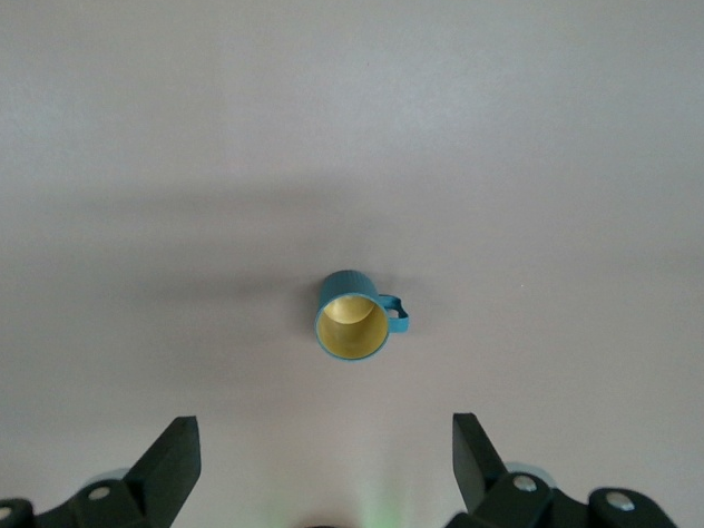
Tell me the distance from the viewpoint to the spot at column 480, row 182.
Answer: Somewhere near 0.526 metres.
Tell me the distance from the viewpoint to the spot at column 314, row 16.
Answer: Somewhere near 0.466 metres.
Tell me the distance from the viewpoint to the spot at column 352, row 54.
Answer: Somewhere near 0.479 metres.
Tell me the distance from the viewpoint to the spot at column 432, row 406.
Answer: Somewhere near 0.611 metres.
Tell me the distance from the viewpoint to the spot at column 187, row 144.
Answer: Somewhere near 0.497 metres.
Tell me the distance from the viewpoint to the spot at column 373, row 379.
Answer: Somewhere near 0.595 metres.
